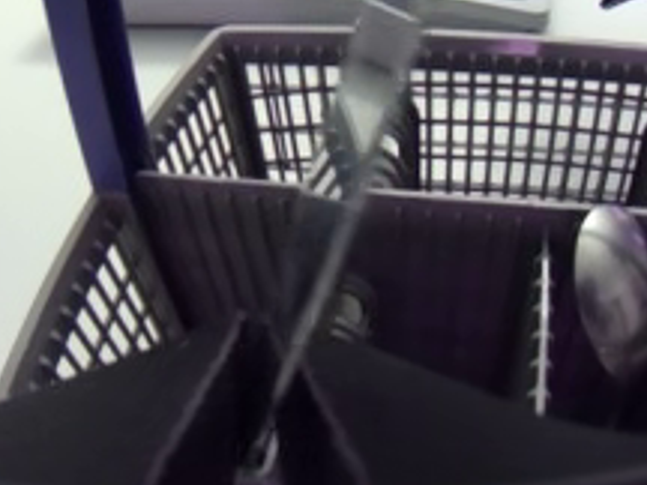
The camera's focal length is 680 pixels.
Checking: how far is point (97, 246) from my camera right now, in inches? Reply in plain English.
Point (97, 246) sits 6.4 inches from the camera.
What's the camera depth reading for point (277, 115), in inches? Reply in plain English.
Point (277, 115) is at a depth of 9.3 inches.
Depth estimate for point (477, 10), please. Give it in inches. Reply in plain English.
From the lens, point (477, 10) is about 14.9 inches away.
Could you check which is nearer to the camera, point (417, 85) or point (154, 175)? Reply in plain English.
Measured from the camera, the closer of point (417, 85) and point (154, 175) is point (154, 175).
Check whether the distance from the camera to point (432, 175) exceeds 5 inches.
Yes.
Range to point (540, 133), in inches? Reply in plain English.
Judging by eye, point (540, 133) is 8.8 inches from the camera.
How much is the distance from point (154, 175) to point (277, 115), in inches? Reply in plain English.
Point (277, 115) lies at a distance from point (154, 175) of about 3.1 inches.
